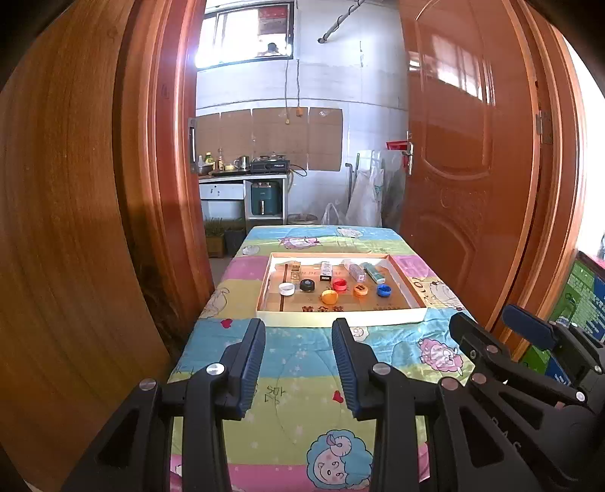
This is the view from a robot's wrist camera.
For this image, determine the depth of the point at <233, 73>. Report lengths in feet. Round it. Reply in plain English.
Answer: The camera sees the point at <233, 73> at a depth of 6 ft.
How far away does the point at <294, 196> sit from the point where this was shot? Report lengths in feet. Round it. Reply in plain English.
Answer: The depth of the point at <294, 196> is 7 ft.
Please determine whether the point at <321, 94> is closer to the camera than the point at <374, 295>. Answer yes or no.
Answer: no
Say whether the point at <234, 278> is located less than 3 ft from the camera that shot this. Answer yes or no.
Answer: yes
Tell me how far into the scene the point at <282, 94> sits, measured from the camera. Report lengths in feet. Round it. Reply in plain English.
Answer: The point at <282, 94> sits 6 ft from the camera.
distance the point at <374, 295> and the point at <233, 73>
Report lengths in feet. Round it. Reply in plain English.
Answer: The direct distance between the point at <374, 295> and the point at <233, 73> works out to 8 ft.
